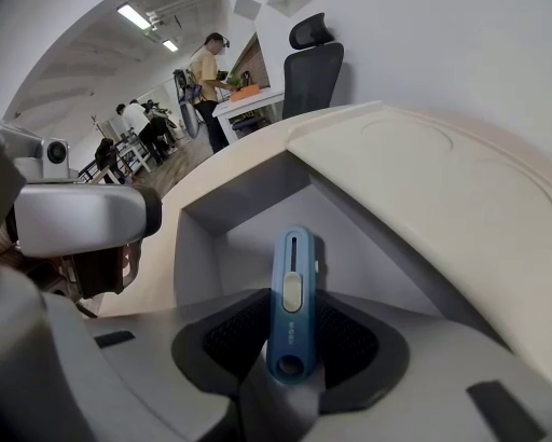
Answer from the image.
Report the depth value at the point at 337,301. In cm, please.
8.2 cm
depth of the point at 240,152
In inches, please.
14.7 in
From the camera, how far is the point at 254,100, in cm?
100.9 cm
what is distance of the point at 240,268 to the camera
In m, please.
0.158 m
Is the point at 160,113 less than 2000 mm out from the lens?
No
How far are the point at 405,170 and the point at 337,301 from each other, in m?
0.095 m
